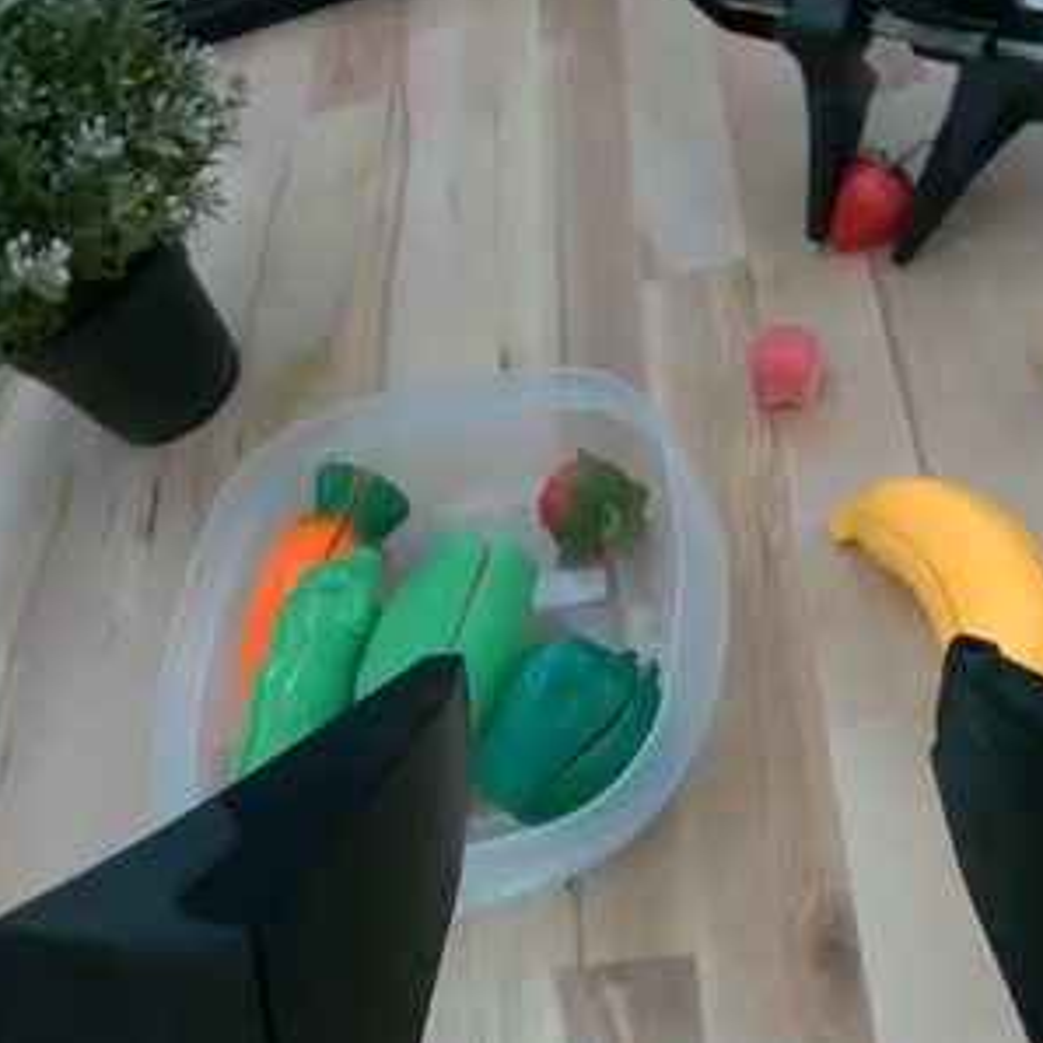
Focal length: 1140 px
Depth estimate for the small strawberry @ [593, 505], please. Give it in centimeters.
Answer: 35.9
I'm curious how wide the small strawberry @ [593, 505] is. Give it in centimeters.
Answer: 3.1
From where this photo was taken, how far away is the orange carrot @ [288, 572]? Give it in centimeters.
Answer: 36.4
